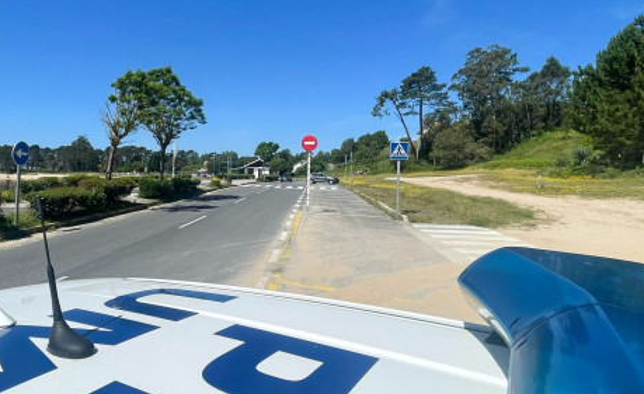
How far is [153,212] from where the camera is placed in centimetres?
1784

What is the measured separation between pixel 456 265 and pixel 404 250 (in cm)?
153

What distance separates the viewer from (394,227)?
13.5 meters

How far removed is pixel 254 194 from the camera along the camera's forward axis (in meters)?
31.6

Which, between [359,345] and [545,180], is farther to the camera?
[545,180]

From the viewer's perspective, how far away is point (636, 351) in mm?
1097

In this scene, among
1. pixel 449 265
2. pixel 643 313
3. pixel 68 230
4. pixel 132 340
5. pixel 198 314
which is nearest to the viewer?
pixel 643 313

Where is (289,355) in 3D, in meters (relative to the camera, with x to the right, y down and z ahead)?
(-0.14, 0.62, 1.75)

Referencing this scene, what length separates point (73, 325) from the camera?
192cm

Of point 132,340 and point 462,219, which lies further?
point 462,219

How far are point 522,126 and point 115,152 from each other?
72751mm

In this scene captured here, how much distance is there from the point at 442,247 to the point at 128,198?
18273 millimetres

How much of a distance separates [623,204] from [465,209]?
23.0 feet

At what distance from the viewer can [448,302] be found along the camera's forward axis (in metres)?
6.32

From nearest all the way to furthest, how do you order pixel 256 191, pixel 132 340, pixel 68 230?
pixel 132 340 → pixel 68 230 → pixel 256 191

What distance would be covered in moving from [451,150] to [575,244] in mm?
59929

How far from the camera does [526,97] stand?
7864 cm

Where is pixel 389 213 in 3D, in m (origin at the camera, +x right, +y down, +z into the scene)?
(2.38, 0.59, 16.99)

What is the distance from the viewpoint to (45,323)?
74.8 inches

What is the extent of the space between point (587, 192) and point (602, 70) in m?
19.8

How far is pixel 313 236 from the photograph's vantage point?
11.8m

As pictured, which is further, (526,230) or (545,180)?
(545,180)

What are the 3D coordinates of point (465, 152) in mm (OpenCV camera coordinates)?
(20631, -6868, 68921)
